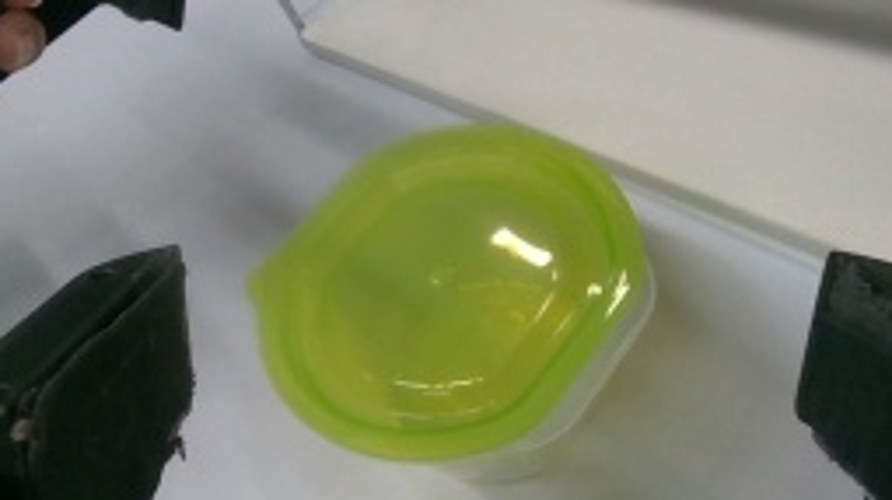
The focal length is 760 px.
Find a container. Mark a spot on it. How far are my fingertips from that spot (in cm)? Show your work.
Where the fingertips would meet: pixel (478, 299), depth: about 11.2 cm
Container: pixel (449, 295), depth: about 21.5 cm
Ahead = object depth - fingertip depth = 21.5 - 11.2 = 10.3 cm
Right of the fingertips: about 0.0 cm
Down from the fingertips: about 0.5 cm
Straight-line distance = sqrt(ahead^2 + right^2 + down^2) = sqrt(10.3^2 + 0.0^2 + 0.5^2) = 10.3 cm
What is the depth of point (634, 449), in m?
0.219
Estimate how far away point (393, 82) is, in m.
0.353
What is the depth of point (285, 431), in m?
0.268
